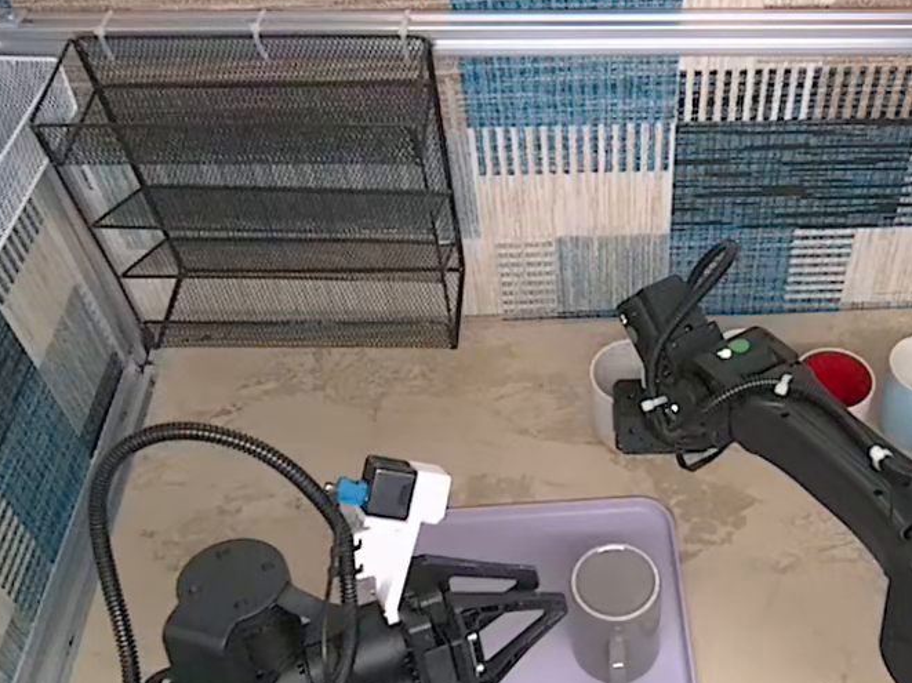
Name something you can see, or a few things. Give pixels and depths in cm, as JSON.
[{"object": "grey ceramic mug", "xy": [614, 585], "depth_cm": 88.1}, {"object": "black wire mesh shelf", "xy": [244, 191], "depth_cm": 112.1}]
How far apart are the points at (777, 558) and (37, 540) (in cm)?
74.4
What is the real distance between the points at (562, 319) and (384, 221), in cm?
24.1
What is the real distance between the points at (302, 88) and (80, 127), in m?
0.207
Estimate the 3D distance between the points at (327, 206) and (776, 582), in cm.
62.4
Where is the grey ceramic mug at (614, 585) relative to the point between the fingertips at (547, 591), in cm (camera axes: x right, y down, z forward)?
4.7, 2.8, 20.7
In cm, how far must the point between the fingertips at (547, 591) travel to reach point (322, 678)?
15.1
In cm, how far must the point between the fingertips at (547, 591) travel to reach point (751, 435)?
19.7
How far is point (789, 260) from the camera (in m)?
1.221
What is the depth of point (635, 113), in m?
1.066
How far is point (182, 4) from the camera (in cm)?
95.4
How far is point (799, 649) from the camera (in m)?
0.954
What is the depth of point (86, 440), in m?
1.171
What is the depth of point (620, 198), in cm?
115.4
